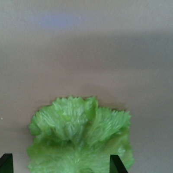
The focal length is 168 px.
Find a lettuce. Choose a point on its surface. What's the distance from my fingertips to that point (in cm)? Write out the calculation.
Where the fingertips would meet: at (62, 158), depth ≈ 16.4 cm
Lettuce: at (78, 144), depth ≈ 18.2 cm
Forward = object depth - fingertip depth = 18.2 - 16.4 = 1.8 cm
Right of the fingertips ≈ 1.6 cm
Down from the fingertips ≈ -0.9 cm
Straight-line distance = sqrt(forward^2 + right^2 + down^2) = sqrt(1.8^2 + 1.6^2 + (-0.9)^2) = 2.6 cm
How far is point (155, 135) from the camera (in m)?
0.19
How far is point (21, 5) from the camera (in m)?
0.14
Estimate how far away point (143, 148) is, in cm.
20.0
